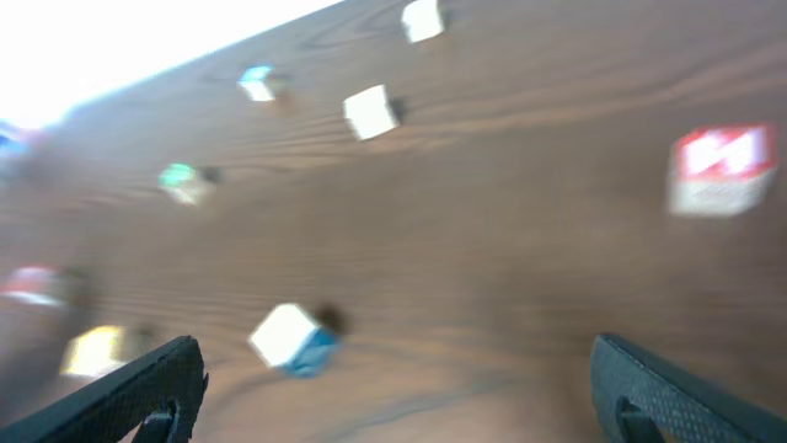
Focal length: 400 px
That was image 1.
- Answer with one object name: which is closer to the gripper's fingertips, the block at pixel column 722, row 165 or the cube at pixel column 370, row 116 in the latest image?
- The block.
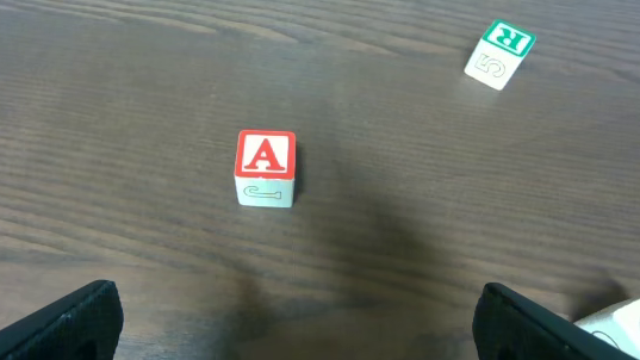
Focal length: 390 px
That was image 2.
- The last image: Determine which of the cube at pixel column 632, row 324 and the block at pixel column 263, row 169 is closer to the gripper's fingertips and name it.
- The block.
